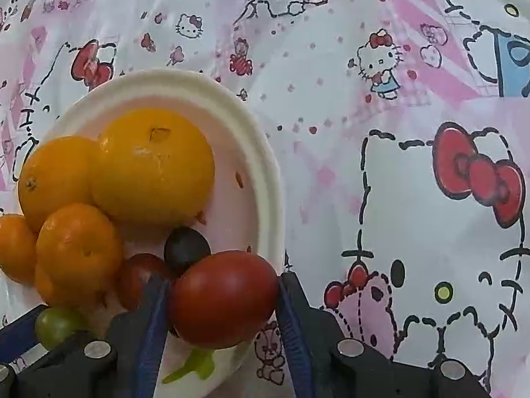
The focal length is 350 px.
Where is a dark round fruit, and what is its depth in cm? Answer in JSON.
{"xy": [186, 246], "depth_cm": 16.5}
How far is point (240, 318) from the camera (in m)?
0.104
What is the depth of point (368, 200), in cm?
13.3
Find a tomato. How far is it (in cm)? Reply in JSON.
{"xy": [224, 297], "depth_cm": 10.4}
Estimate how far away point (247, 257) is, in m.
0.113
